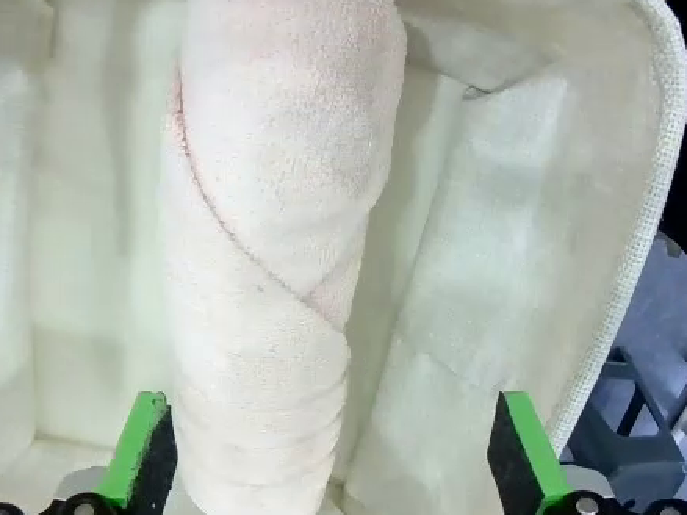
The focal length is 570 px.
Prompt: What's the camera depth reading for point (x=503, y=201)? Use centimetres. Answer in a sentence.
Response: That's 21 cm.

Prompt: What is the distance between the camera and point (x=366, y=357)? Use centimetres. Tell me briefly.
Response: Somewhere near 28 cm.

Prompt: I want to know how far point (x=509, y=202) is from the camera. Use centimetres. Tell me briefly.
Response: Maybe 21 cm.

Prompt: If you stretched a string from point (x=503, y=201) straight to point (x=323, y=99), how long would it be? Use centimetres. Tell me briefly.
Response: Estimated: 9 cm.

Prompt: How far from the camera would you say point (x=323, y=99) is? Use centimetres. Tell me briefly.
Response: About 16 cm from the camera.

